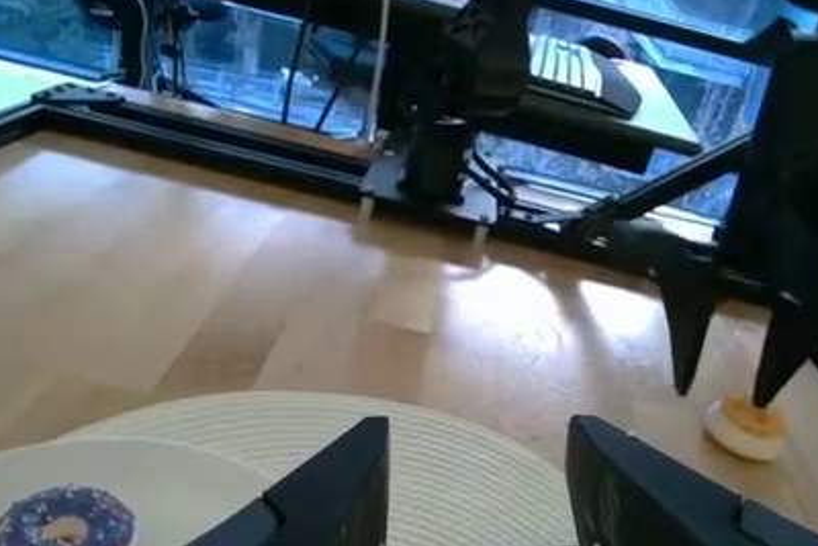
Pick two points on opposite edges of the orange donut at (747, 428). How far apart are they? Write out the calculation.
True size ≈ 3.5 cm
Opposite edges: (734, 455), (755, 406)
Size in pixels = sqrt((755 - 734)^2 + (455 - 406)^2) = 53 px
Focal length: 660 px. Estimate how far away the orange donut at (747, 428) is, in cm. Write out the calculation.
Depth = focal length * true size / size in pixels = 660 * 3.5 / 53 = 43.6 cm
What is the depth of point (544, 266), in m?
0.585
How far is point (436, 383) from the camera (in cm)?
40.8
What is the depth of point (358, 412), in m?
0.366
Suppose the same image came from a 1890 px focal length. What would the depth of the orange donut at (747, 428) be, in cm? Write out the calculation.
Depth = focal length * true size / size in pixels = 1890 * 3.5 / 53 = 124.8 cm
